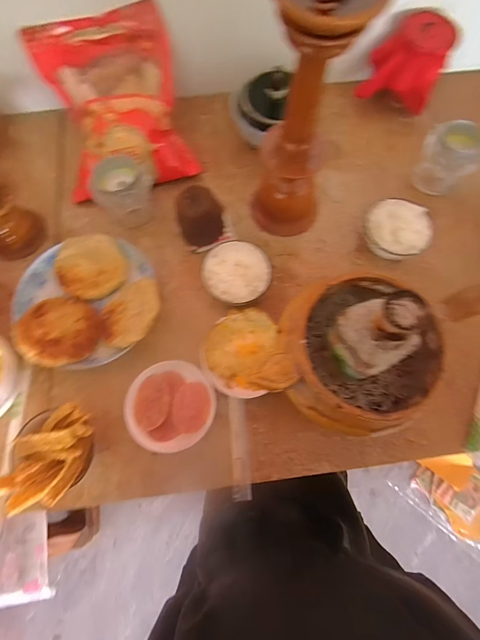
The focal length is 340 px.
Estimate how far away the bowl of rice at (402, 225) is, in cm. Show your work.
Opposite edges: (363, 229), (433, 229)
True size ≈ 9.4 cm
Size in the image = 433 - 363 = 70 px
Depth = focal length × true size / size in the image = 340 × 9.4 / 70 = 45.7 cm
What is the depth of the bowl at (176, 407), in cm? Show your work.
Opposite edges: (123, 406), (217, 406)
True size ≈ 11.2 cm
Size in the image = 217 - 123 = 94 px
Depth = focal length × true size / size in the image = 340 × 11.2 / 94 = 40.5 cm
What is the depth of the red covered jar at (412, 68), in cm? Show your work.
Opposite edges: (438, 12), (395, 101)
True size ≈ 15.1 cm
Size in the image = √((438 - 395)² + (101 - 12)²) = 99 px
Depth = focal length × true size / size in the image = 340 × 15.1 / 99 = 51.9 cm
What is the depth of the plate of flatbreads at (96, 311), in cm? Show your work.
Opposite edges: (12, 303), (160, 303)
True size ≈ 19.1 cm
Size in the image = 160 - 12 = 148 px
Depth = focal length × true size / size in the image = 340 × 19.1 / 148 = 43.9 cm
